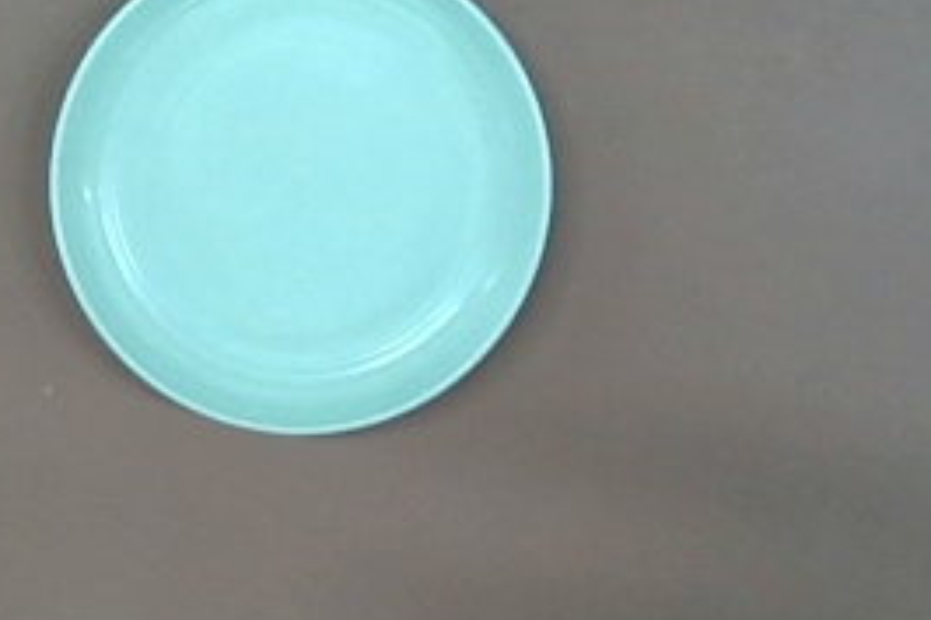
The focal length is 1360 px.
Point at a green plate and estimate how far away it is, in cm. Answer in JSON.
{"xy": [306, 187], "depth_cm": 55.7}
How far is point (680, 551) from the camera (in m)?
0.593
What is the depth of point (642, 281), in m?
0.568
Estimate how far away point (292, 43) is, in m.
0.544
